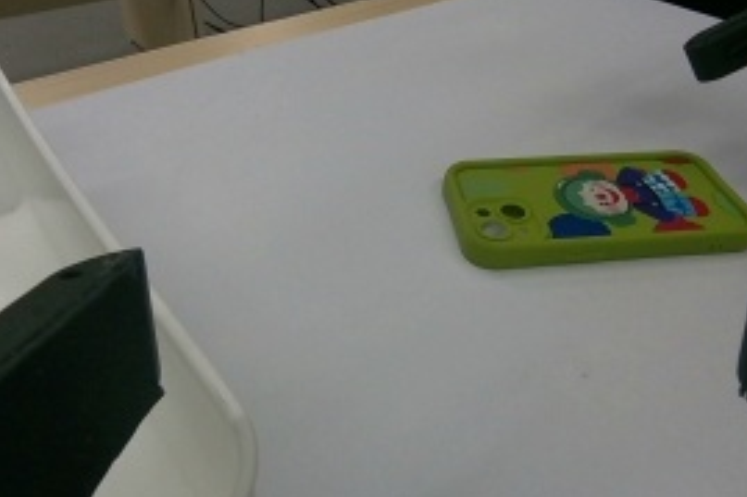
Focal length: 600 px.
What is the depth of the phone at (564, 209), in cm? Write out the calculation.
Real size ≈ 15.6 cm
Edge pixels: (452, 215), (743, 201)
Size in pixels = √((743 - 452)² + (215 - 201)²) = 291 px
Distance = focal length × real size / size in pixels = 600 × 15.6 / 291 = 32.2 cm
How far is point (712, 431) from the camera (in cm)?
21.8
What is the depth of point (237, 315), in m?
0.25
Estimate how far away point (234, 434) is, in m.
0.11
